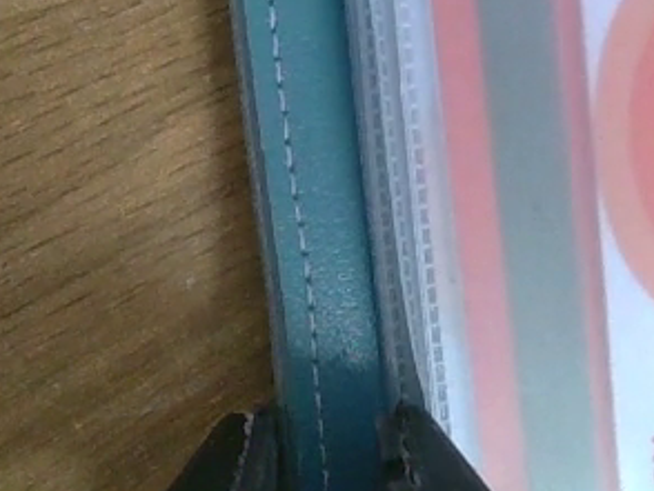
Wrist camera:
**Guess how far pixel x=38, y=356 is from the lens. In centimeters, please.**
About 9.0 cm

**Estimate depth: pixel x=421, y=369. In centimeters, please.**
About 9.9 cm

**Any idea how far pixel x=7, y=89 is from pixel x=421, y=369, in centimeters?**
About 5.3 cm

**How far does pixel x=234, y=276 lie from the point of view of this shot, in centimeters?**
About 9.8 cm

**Guess how far pixel x=374, y=127 is from the lens. In centimeters, please.**
About 9.4 cm

**What's the distance from my viewpoint to pixel x=250, y=174, in centimeters?**
About 9.7 cm

**Check whether the distance from the camera to pixel x=474, y=365 exceeds 15 cm.**
No

